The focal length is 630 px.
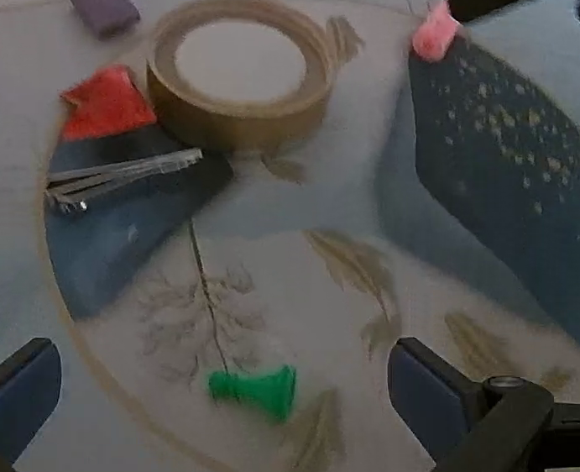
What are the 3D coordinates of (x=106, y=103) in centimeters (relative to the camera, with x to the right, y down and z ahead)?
(-6.6, -4.7, 21.6)

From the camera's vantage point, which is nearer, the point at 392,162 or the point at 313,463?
the point at 313,463

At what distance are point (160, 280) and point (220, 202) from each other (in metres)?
0.038

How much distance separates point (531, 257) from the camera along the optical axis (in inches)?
9.19

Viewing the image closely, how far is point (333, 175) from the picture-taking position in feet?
0.789

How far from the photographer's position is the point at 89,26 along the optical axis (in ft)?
0.870

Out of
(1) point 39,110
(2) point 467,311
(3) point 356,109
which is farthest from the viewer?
(3) point 356,109

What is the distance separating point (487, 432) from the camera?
3.45 inches

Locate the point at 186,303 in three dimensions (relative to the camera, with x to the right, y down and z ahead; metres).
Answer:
(-0.033, 0.022, 0.199)

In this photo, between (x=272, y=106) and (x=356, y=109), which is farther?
(x=356, y=109)

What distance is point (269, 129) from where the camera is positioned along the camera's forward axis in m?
0.230

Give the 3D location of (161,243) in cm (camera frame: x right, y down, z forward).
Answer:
(-4.4, 0.3, 21.1)

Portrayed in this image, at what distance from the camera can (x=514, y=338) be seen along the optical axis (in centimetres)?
21.1

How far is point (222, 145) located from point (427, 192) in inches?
3.23

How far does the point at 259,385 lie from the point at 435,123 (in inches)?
5.76

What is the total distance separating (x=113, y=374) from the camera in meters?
0.181

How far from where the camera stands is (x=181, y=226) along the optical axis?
21.6 centimetres

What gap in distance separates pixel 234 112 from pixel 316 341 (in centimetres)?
8.5

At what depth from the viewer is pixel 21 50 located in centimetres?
25.6

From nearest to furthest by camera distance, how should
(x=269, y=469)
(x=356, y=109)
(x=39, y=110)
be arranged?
(x=269, y=469), (x=39, y=110), (x=356, y=109)

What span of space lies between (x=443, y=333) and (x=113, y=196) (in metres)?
0.124

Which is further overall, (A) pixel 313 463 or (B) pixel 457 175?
(B) pixel 457 175

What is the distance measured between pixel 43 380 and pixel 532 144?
23.1cm
